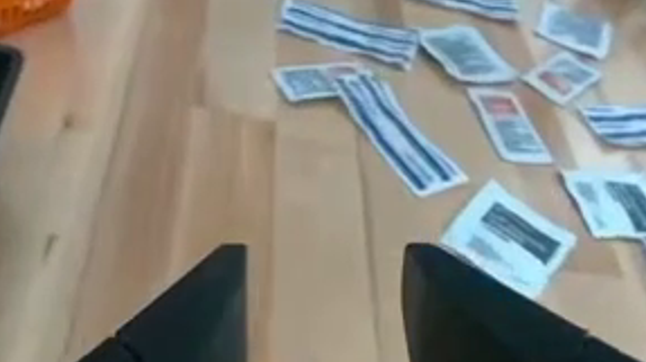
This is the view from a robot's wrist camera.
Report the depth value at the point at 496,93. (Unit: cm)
The camera is 46.2 cm from the point at 496,93.
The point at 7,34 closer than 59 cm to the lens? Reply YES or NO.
YES
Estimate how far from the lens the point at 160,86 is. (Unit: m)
Looks like 0.384 m.
